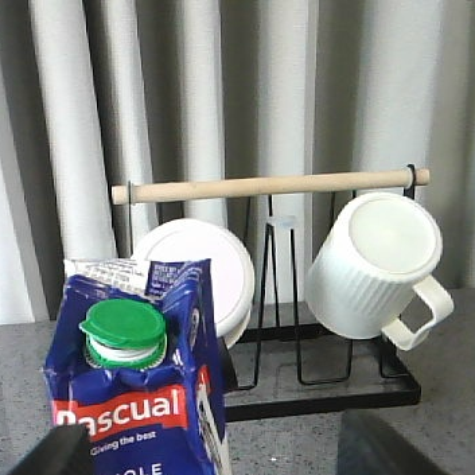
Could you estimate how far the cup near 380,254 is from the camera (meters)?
0.449

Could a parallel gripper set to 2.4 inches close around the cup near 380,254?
no

